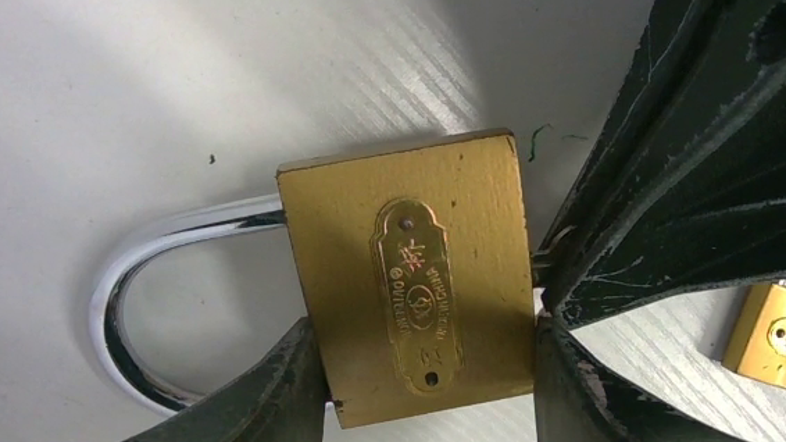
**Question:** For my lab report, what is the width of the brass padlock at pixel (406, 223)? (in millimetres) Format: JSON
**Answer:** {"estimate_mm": 50}

